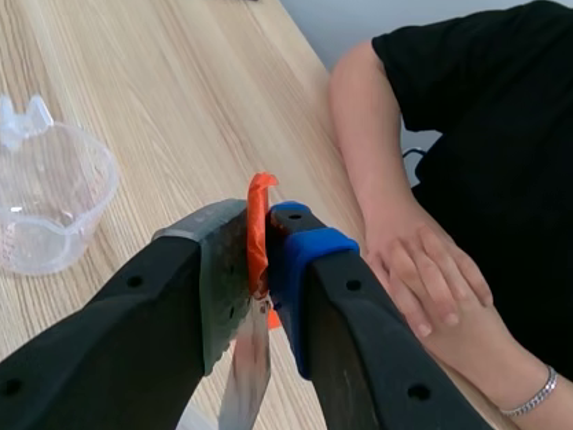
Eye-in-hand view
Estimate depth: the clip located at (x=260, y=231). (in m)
0.119 metres.
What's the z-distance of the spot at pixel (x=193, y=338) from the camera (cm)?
10.3 centimetres.
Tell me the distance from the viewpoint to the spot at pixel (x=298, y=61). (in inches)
30.0 inches.
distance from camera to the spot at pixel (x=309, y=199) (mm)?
596 millimetres.
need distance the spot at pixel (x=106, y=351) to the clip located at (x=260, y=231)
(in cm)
5.2 centimetres.
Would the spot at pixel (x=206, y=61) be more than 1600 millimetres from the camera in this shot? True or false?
False.
